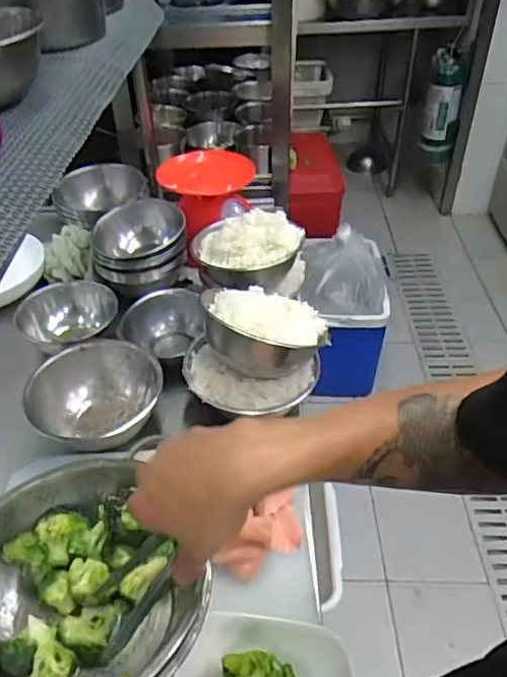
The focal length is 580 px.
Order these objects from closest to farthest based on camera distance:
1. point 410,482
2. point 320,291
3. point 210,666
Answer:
point 410,482 → point 210,666 → point 320,291

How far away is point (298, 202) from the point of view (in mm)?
2240

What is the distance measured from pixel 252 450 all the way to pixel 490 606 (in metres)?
1.434

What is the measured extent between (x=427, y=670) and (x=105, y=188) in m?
1.365

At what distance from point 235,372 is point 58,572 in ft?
0.989

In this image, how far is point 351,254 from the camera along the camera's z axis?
186.1cm

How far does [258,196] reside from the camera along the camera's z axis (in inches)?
51.19

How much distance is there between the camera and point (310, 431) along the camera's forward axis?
383mm

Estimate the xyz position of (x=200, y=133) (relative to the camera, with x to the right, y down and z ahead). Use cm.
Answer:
(-12.9, -49.8, 141.6)

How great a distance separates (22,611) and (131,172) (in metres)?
0.855

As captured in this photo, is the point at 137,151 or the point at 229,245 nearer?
the point at 229,245

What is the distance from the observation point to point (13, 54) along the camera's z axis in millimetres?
513

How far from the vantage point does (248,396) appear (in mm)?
722

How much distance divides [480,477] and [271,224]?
0.551 meters

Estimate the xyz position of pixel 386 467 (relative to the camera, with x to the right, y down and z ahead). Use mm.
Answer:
(88, 85, 390)

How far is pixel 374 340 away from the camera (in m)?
1.798

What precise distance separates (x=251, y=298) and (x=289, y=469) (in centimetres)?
40.9

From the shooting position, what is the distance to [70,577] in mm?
526

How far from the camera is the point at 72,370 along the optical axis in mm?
810

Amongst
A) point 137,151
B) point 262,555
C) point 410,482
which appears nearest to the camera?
point 410,482

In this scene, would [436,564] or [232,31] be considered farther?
[436,564]

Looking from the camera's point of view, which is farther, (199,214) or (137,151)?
(137,151)

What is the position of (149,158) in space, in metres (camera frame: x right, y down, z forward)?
(-0.211, -0.367, 1.180)
